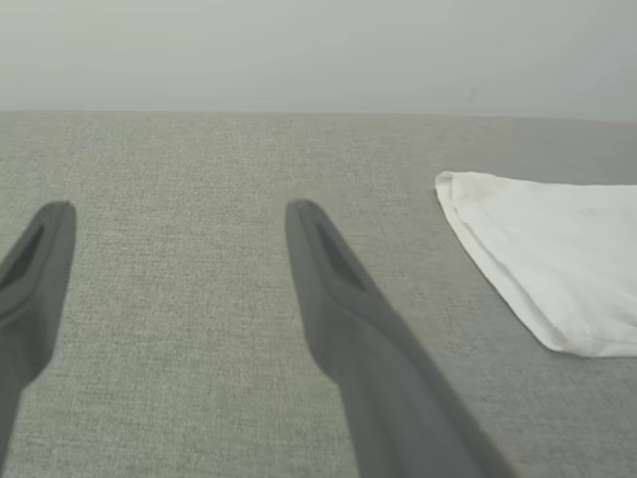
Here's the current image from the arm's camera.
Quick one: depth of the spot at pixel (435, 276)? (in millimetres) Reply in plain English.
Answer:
It's about 286 mm away.
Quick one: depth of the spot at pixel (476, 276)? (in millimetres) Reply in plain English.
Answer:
It's about 289 mm away.
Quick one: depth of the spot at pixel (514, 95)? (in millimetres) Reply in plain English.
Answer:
It's about 669 mm away.
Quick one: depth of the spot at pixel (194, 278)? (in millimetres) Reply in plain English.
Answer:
It's about 267 mm away.
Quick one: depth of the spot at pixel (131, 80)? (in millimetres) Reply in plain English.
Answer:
It's about 600 mm away.
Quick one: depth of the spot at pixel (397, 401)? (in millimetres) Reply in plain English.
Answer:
It's about 71 mm away.
